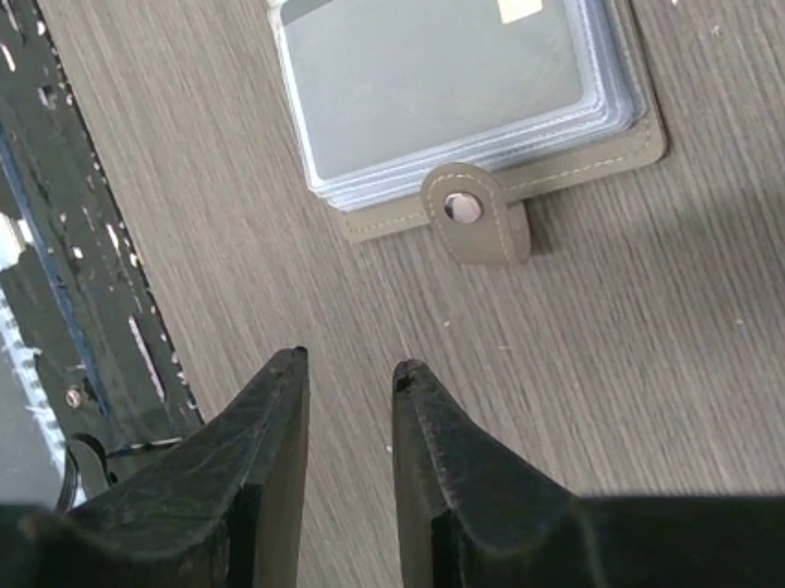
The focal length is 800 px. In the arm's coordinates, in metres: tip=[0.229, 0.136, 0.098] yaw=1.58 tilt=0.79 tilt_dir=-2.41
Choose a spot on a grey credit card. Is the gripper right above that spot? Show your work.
Grey credit card: at (433, 48)
Going straight down, the gripper lands at: (523, 265)
Gap right in the image ≈ -0.025 m
Gap up in the image ≈ 0.056 m
Image right, in the arm's axes = (cos(yaw), sin(yaw)) = (cos(1.58), sin(1.58)) = (-0.009, 1.000)
Image up, in the arm's axes = (-sin(yaw), cos(yaw)) = (-1.000, -0.009)
Move = gap right · image right + gap up · image up = -0.025 · (-0.009, 1.000) + 0.056 · (-1.000, -0.009) = (-0.056, -0.026) m
Goal = tip + move = (0.229, 0.136) + (-0.056, -0.026) = (0.173, 0.110) m
Distance to move = √((-0.056)² + (-0.026)²) = 0.062 m
Lined up (within 0.02 m)? 0.062 ≥ 0.02, so no
